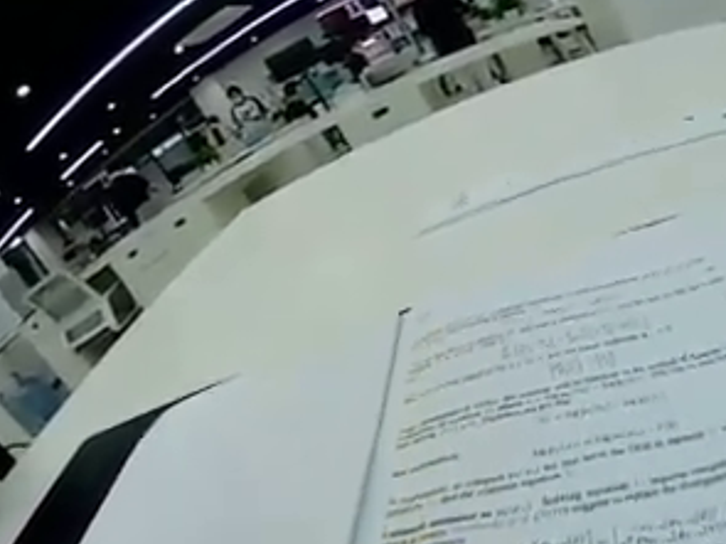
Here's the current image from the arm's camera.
The depth at the printed page seen at column 655, row 523 is 0.10 meters.
The camera sees the spot at pixel column 390, row 540 at a depth of 0.13 meters.
Seen from the camera, the spot at pixel column 375, row 188 lies at a depth of 0.59 meters.
In terms of distance to the camera, between the spot at pixel column 328, row 28 and the spot at pixel column 30, row 380 the larger belongs to the spot at pixel column 328, row 28.
Judging by eye, the spot at pixel column 552, row 163 is 0.38 meters from the camera.
The spot at pixel column 552, row 163 and the printed page seen at column 655, row 523 are 0.33 meters apart.
